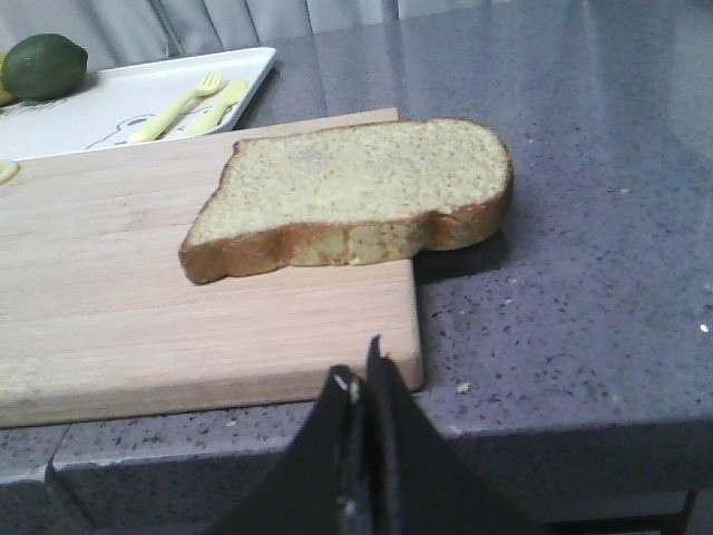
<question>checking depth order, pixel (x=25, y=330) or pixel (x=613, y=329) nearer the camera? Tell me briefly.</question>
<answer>Pixel (x=613, y=329) is nearer the lens.</answer>
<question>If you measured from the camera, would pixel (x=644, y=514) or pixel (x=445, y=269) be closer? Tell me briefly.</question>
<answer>Pixel (x=644, y=514).</answer>
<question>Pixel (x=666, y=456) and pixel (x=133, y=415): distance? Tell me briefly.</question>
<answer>Just about 0.177 m.</answer>
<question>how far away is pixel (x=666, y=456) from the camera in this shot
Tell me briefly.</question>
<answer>Pixel (x=666, y=456) sits about 0.169 m away.</answer>
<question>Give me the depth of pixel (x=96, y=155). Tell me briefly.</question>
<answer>Around 0.390 m.</answer>
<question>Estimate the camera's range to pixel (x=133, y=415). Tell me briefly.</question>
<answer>Maybe 0.198 m.</answer>
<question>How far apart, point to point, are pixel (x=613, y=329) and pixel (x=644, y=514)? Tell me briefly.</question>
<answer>My estimate is 0.061 m.</answer>
